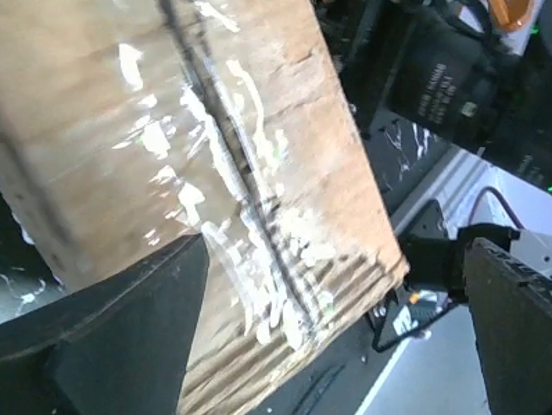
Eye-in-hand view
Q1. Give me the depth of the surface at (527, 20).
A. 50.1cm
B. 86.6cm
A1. A. 50.1cm

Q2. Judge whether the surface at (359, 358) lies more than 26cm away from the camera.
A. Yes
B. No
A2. A. Yes

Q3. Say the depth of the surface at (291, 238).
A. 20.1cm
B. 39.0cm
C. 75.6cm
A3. A. 20.1cm

